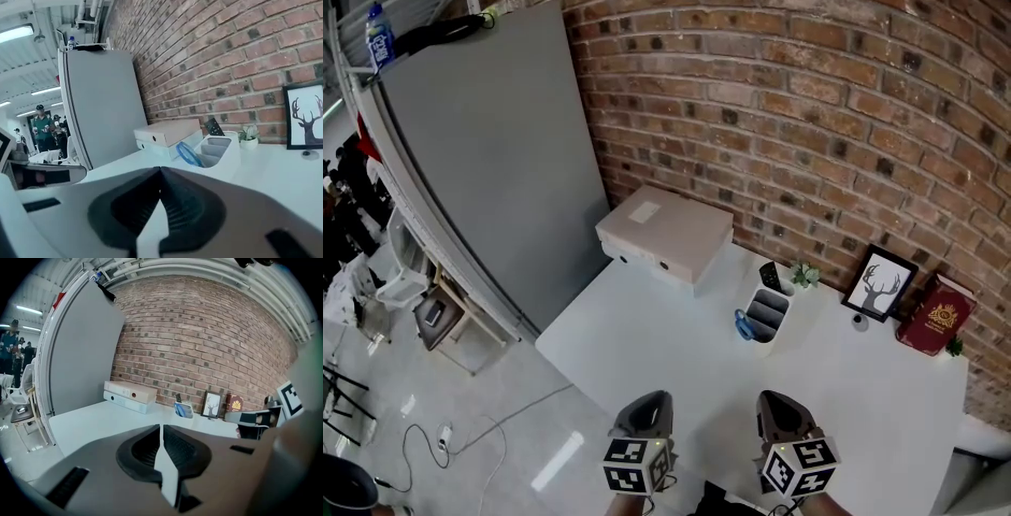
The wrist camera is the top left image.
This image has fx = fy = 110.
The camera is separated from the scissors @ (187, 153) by 0.27 meters.
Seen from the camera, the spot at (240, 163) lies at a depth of 0.31 meters.
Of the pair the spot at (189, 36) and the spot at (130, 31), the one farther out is the spot at (130, 31).
